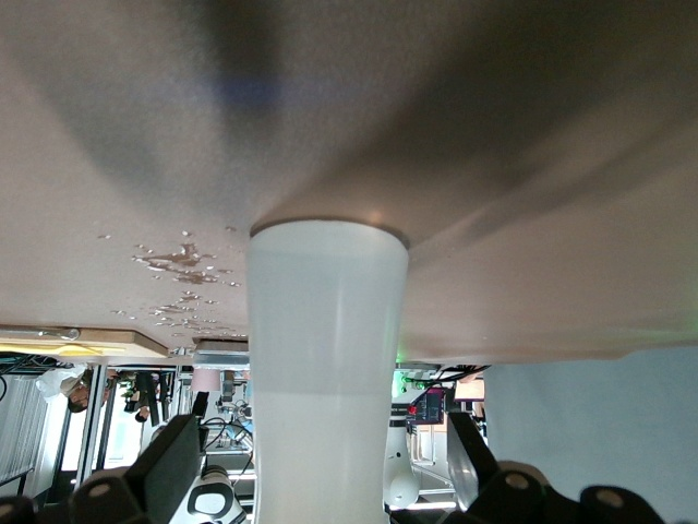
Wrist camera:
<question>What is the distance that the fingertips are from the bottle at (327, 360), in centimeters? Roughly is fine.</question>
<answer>3</answer>
